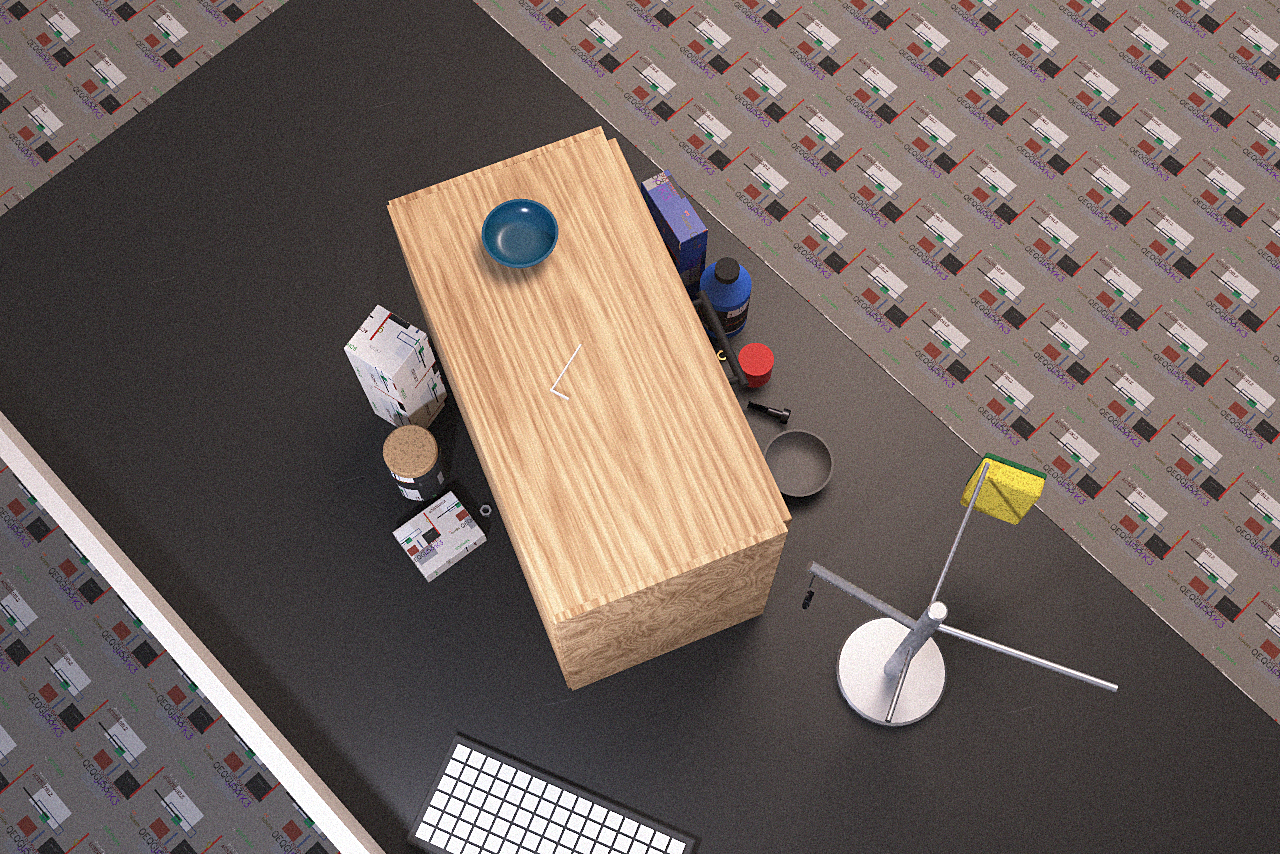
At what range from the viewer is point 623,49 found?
2858 millimetres

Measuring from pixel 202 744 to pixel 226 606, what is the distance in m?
0.73

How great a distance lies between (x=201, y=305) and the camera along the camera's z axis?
1.90 m

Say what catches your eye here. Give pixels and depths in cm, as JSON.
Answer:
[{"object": "bowl", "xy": [520, 233], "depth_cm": 154.4}, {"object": "sponge", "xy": [1004, 489], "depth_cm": 155.6}]

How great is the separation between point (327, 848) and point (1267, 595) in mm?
1601

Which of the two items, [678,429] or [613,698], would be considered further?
[613,698]

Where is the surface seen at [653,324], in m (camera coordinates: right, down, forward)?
(0.014, -0.105, 1.511)

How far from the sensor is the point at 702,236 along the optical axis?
68.58 inches

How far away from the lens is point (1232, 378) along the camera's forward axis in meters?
2.61

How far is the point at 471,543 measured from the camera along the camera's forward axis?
5.769 feet

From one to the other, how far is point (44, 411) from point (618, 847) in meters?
0.90

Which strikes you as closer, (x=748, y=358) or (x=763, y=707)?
(x=763, y=707)

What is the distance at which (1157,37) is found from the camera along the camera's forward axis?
9.386 feet

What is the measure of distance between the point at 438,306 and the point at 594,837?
2.029 ft

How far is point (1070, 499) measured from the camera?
8.301 feet

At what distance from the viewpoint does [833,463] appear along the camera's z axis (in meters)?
1.79

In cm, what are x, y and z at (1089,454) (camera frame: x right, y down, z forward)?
(78.2, 4.8, 255.9)

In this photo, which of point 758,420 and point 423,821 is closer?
point 423,821
